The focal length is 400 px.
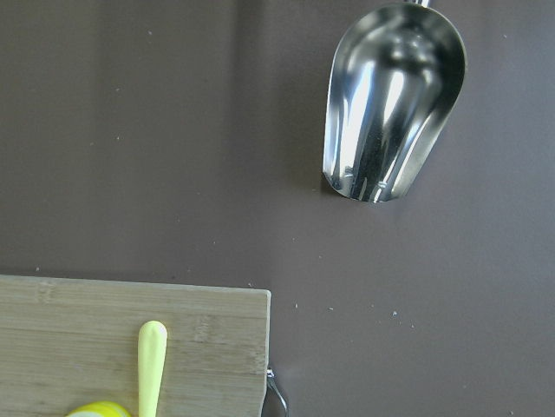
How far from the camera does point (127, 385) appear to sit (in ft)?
1.071

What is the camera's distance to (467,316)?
1.083ft

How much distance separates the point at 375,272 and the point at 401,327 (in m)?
0.050

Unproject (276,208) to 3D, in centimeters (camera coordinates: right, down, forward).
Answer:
(-0.2, 0.1, 34.2)

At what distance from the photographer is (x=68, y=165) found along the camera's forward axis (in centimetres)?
35.3

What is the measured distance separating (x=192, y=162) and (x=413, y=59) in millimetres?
199

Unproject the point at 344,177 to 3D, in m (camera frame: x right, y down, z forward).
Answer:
(0.054, -0.024, 0.325)

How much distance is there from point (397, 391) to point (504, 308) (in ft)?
0.364

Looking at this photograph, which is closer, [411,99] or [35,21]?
[411,99]

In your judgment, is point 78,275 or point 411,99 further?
point 78,275

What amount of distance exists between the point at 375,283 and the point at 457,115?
0.511ft

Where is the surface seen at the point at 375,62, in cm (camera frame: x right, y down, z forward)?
(7.7, -11.4, 31.8)

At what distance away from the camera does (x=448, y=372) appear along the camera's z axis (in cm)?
33.0

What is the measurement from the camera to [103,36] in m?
0.355

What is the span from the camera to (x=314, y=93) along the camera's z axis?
34.3 centimetres

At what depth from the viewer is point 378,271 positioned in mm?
335

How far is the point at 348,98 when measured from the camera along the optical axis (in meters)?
0.312

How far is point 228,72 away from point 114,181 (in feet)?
0.451

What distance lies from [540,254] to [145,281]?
0.331 meters

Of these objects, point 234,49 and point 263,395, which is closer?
point 263,395

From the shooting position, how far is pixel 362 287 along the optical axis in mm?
336
